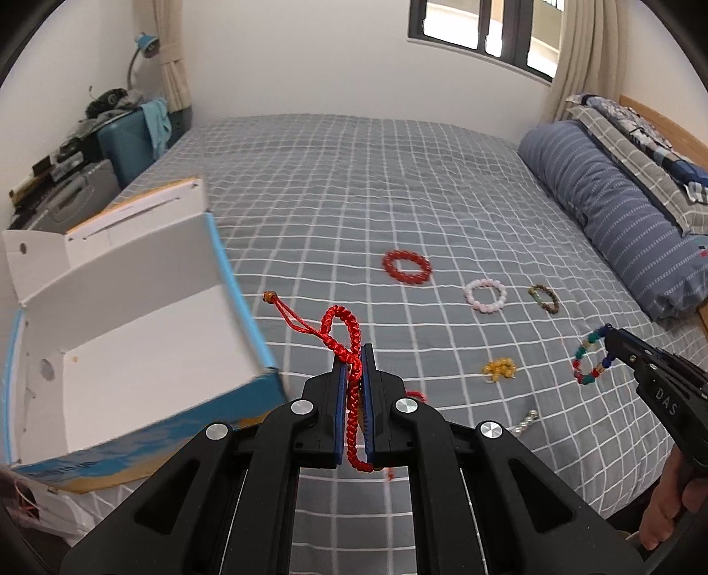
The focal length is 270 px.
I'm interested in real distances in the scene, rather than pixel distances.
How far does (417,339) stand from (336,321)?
0.102 metres

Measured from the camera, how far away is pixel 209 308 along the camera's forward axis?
1.091 ft

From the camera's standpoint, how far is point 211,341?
300 mm

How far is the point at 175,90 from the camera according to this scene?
0.719 metres

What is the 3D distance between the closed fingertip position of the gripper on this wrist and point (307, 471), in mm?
161

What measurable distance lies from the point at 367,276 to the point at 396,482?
27.9cm

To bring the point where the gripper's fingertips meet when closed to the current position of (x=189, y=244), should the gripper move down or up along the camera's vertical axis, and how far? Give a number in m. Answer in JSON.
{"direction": "up", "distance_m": 0.093}

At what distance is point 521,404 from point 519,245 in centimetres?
37.2

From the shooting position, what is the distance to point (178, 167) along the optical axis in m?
0.721

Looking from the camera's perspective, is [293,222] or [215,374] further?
[293,222]

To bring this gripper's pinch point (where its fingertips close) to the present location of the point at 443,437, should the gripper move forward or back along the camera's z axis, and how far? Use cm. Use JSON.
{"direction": "back", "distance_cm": 6.9}

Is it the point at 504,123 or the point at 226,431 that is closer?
the point at 226,431

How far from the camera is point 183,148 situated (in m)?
0.811

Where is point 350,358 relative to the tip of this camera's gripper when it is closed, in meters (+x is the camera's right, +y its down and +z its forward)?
(-0.001, -0.007, -0.019)

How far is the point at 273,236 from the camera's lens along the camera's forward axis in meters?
0.460

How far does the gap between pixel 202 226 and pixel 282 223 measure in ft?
0.701

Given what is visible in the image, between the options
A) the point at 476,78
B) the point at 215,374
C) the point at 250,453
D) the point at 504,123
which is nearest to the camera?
the point at 250,453

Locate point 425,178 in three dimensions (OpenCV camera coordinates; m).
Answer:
(0.203, -0.313, 0.695)

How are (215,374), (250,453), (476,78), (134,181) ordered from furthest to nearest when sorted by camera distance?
(476,78) → (134,181) → (215,374) → (250,453)

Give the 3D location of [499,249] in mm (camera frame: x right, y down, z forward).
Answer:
(294, -83, 484)

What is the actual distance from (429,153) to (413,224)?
1.558ft

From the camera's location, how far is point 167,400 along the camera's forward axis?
0.782 feet

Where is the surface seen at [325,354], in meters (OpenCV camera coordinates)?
(-0.030, 0.073, 0.301)

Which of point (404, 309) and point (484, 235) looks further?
point (484, 235)

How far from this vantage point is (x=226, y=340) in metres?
0.303

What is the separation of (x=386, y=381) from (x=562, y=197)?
96.9 cm

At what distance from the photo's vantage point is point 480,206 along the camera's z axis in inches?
24.14
